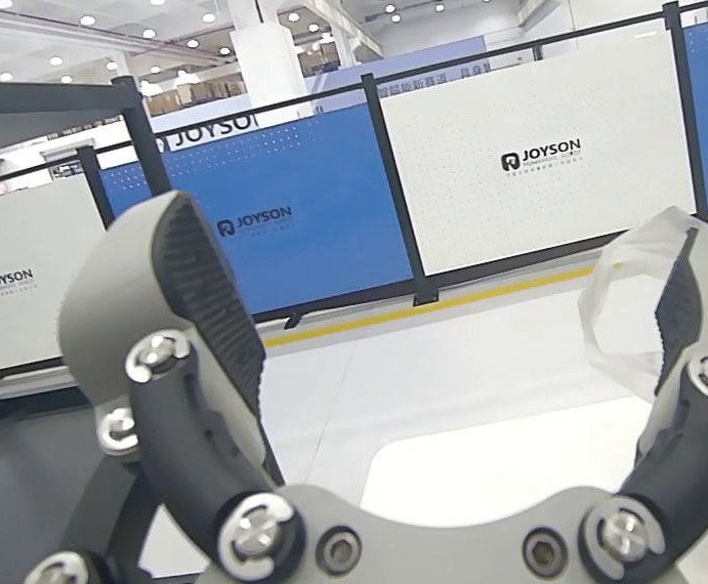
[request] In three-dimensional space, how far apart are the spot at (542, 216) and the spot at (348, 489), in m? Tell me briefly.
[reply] Roughly 1.57 m.
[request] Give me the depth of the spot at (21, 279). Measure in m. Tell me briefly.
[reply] It's 2.86 m away.
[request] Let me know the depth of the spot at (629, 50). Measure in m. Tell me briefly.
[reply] Maybe 1.97 m.
